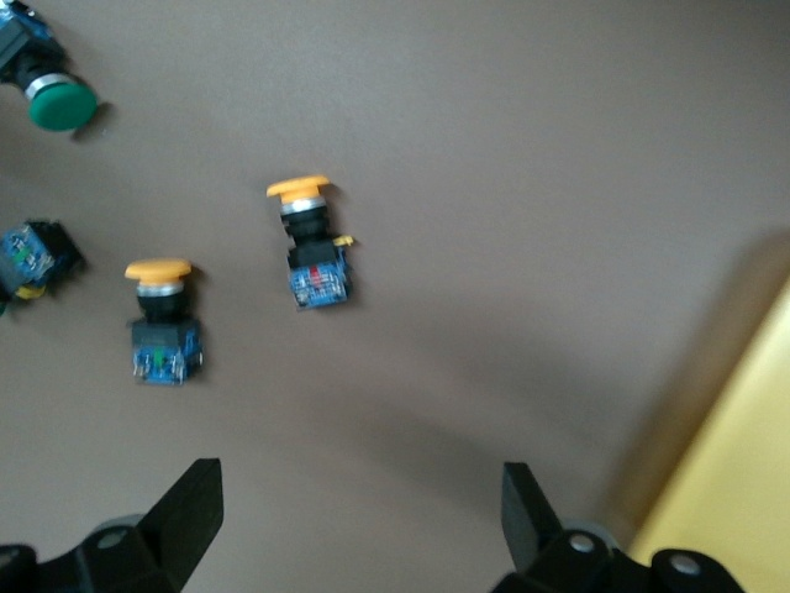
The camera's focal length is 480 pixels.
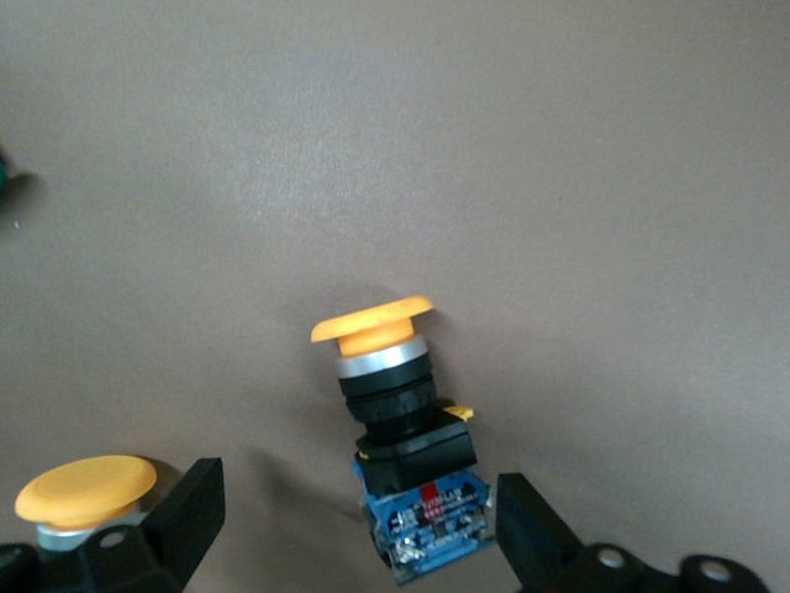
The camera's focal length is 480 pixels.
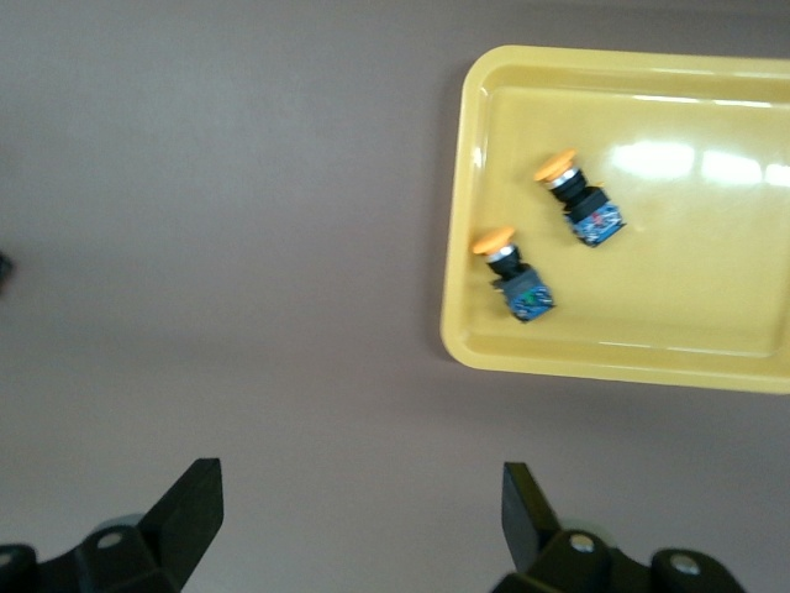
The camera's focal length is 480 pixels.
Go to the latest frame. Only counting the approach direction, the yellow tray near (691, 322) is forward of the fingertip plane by 0.27 m.
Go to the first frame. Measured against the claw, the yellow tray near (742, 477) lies right.
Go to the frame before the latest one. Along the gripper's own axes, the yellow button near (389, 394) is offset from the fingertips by 0.01 m right, 0.03 m up and 0.02 m back.
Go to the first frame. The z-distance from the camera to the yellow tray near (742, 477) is 0.32 m.
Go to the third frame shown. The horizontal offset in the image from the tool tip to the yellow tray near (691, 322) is 0.28 m right.
